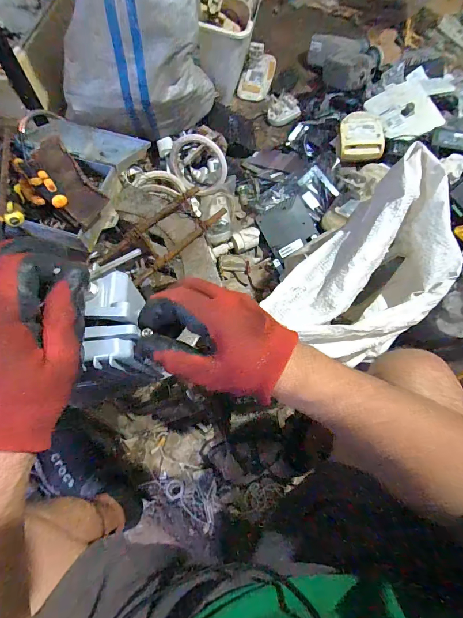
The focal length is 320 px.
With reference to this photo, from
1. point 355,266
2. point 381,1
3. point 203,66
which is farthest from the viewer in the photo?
point 381,1

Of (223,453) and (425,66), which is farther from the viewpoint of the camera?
(425,66)

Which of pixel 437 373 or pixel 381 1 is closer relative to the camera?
pixel 437 373

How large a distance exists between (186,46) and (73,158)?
0.50 meters

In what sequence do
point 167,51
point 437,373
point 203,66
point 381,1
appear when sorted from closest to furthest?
point 437,373
point 167,51
point 203,66
point 381,1

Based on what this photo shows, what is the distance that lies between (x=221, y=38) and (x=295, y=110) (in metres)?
0.32

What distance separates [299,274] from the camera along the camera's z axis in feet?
1.78

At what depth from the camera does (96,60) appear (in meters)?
0.79

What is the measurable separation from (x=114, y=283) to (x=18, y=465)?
14.0 centimetres

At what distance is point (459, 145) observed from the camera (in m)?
0.88

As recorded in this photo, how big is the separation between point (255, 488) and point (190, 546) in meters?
0.19

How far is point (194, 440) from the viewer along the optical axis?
2.674 feet

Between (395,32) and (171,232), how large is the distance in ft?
4.58

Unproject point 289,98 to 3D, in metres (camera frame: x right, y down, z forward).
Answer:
(0.203, -0.740, 1.129)

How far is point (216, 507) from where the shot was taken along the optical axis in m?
0.76

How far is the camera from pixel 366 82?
107.7cm

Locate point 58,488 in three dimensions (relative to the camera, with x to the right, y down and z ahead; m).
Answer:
(-0.340, 0.351, 0.630)

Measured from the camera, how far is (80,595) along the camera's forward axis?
1.061 feet

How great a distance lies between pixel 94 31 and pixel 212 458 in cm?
105.2

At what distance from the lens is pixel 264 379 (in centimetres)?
26.0

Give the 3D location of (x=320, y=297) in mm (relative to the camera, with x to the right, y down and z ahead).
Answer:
(138, -17, 499)

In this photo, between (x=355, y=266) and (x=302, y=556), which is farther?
(x=355, y=266)

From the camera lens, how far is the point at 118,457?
2.276 feet
